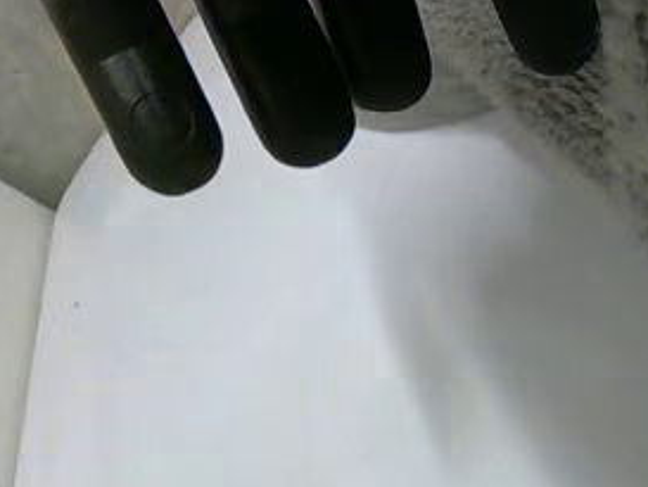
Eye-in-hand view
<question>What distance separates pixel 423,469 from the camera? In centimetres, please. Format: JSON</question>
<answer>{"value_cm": 19.7}</answer>
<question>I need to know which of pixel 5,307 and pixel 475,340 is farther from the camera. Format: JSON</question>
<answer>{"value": "pixel 5,307"}</answer>
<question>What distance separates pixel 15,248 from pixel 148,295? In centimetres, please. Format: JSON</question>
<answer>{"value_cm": 21.6}</answer>
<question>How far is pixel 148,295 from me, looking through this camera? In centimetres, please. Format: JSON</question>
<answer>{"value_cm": 40.6}</answer>
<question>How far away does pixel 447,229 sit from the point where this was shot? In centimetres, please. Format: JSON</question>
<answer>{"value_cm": 23.7}</answer>
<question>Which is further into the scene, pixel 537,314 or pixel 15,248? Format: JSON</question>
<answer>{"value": "pixel 15,248"}</answer>
